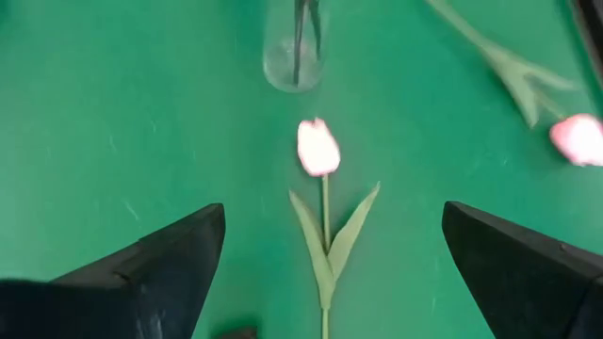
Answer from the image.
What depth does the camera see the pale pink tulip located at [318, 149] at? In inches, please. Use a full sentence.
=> Seen from the camera, the pale pink tulip located at [318, 149] lies at a depth of 10 inches.
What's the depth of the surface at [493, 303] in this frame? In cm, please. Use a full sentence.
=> From where the picture was taken, the surface at [493, 303] is about 8 centimetres away.
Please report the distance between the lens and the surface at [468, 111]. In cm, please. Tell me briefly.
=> The surface at [468, 111] is at a depth of 30 centimetres.
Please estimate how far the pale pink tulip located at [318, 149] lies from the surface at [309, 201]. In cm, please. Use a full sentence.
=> From the pale pink tulip located at [318, 149] to the surface at [309, 201] it is 5 centimetres.
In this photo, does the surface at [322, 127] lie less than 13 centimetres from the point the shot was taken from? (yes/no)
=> No
